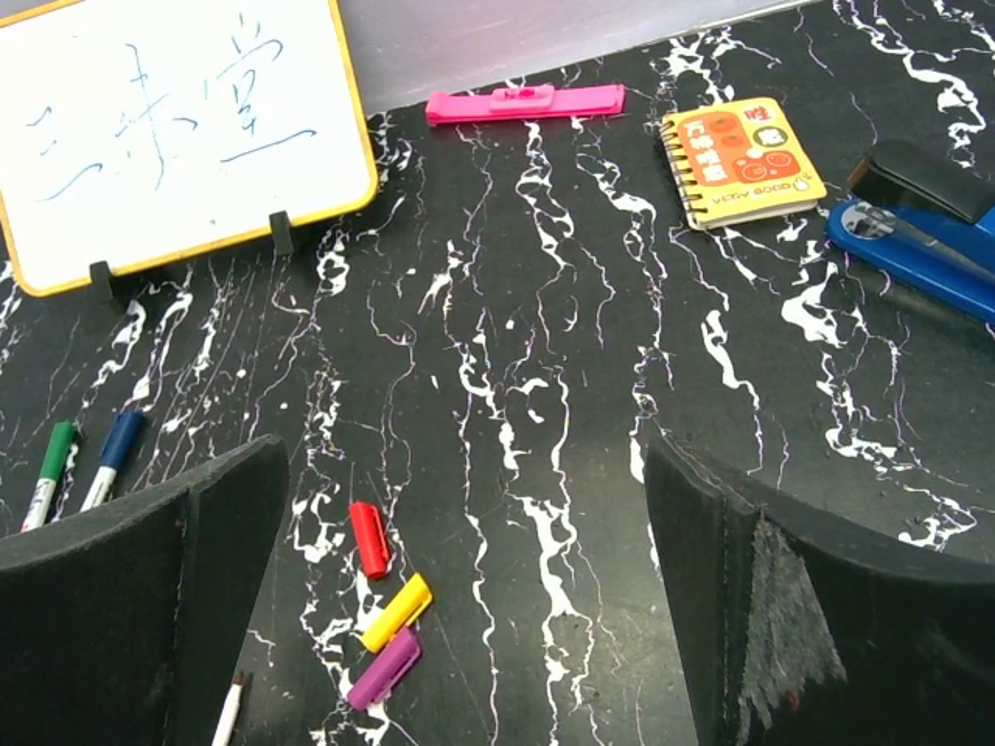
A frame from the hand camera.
Suppose each object is pasted where the other one was. Is the purple cap at <401, 651> now to the left or right of the green cap at <64, 434>?
a) right
b) left
Answer:
b
Say someone nudges the green cap at <64, 434> straight toward the middle of the picture. Would it slide left or right?
a) left
b) right
Answer:
b
Choose true or false: in the wrist camera view, the gripper is to the right of the red cap at <364, 513>.
a) true
b) false
Answer:
a
Rotate this image 180 degrees: would the green cap at <64, 434> then appear lower than the yellow cap at <406, 606>?
a) yes
b) no
Answer:
a
If you cropped rows off the top of the photo one at a time, which of the green cap at <64, 434> or the yellow cap at <406, 606> would disappear first?
a) the green cap
b) the yellow cap
Answer:
a
In the camera image, does the red cap at <364, 513> fail to be on the gripper's left?
a) no
b) yes
Answer:
a
